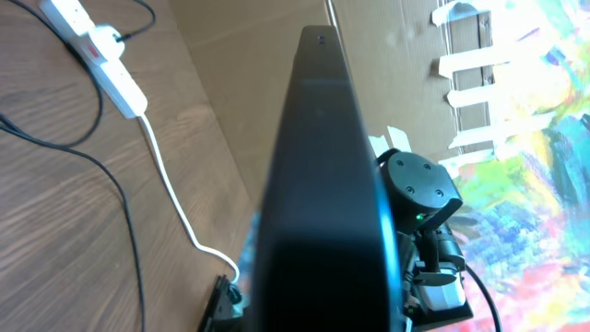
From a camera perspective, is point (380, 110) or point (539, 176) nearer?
point (380, 110)

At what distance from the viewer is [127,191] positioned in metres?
0.50

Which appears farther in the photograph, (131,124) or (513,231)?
(513,231)

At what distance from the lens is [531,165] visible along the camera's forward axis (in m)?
1.02

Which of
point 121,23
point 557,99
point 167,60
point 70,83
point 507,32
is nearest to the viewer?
point 70,83

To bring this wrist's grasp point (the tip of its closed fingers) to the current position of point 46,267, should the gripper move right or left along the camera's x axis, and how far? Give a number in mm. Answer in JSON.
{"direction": "left", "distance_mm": 286}

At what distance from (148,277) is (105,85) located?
32.8cm

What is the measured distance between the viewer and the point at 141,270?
0.48m

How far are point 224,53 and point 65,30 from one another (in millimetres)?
493

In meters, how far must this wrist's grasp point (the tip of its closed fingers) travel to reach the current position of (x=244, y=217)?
0.91

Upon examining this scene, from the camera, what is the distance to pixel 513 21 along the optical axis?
85.9 cm

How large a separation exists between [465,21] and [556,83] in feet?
1.18

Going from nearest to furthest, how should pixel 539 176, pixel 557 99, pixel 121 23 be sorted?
1. pixel 121 23
2. pixel 557 99
3. pixel 539 176

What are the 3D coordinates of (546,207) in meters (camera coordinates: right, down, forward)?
(0.906, 0.150, 1.074)

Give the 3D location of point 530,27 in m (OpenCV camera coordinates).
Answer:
(0.683, -0.406, 0.864)

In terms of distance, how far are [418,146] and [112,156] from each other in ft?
2.87

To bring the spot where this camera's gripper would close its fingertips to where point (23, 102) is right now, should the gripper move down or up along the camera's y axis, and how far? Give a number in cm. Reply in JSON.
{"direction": "up", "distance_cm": 11.2}

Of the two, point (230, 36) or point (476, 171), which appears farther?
point (476, 171)

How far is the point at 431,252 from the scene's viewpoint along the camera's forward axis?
292 mm

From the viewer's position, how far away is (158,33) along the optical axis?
738 mm

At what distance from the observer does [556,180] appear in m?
1.03

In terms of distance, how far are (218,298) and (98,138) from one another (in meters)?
0.50

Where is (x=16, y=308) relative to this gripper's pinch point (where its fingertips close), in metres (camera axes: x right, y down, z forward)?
(-0.285, 0.111, 0.209)

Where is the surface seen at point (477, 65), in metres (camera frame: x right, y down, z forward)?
(0.550, -0.306, 0.902)

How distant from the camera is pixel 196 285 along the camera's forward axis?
0.62 metres

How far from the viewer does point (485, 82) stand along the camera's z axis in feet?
3.02

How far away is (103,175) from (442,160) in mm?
970
